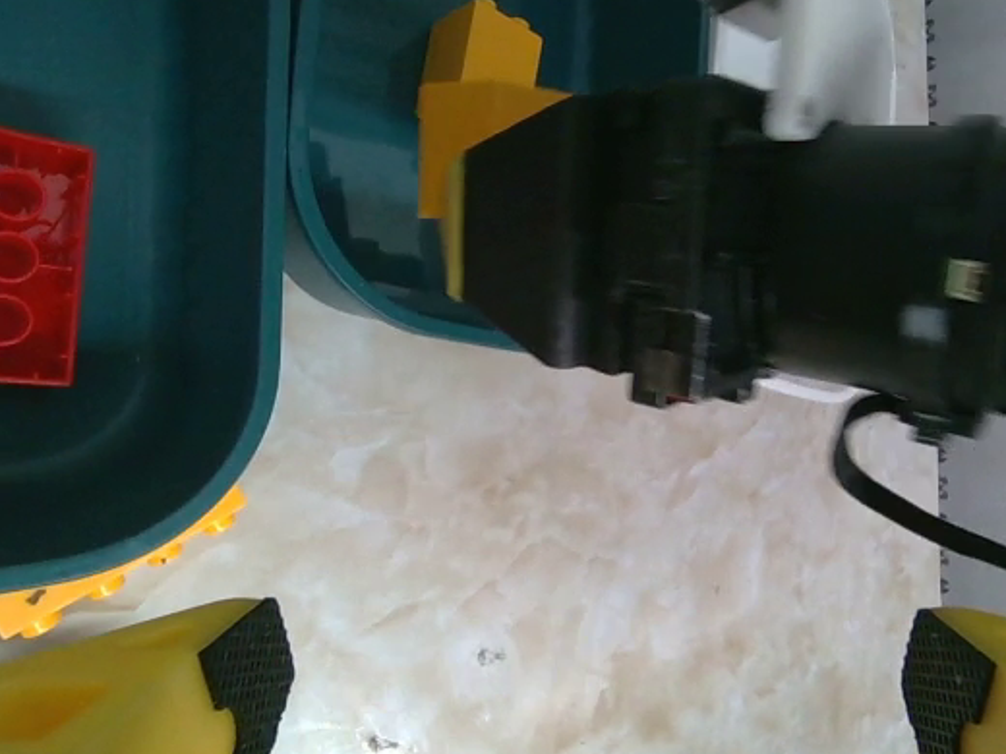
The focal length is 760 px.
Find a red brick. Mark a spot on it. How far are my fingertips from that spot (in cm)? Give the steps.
Where the fingertips would meet: at (597, 641), depth ≈ 9.4 cm
Red brick: at (29, 254), depth ≈ 19.5 cm
Ahead = object depth - fingertip depth = 19.5 - 9.4 = 10.1 cm
Right of the fingertips ≈ -14.6 cm
Down from the fingertips ≈ -6.3 cm
Straight-line distance = √(ahead² + right² + down²) = √(10.1² + (-14.6)² + (-6.3)²) = 18.8 cm
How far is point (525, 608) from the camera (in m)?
0.33
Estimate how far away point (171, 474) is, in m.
0.20
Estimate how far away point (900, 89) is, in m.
0.58
